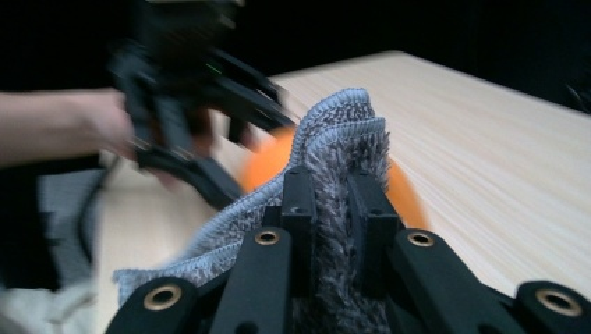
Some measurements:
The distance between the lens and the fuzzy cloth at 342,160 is 99 millimeters.
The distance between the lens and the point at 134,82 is 182 millimeters.
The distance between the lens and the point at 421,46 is 1340 millimeters.
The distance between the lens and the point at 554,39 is 1218 millimeters.
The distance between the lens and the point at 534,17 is 1213 millimeters.
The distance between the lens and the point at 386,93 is 497 millimeters.
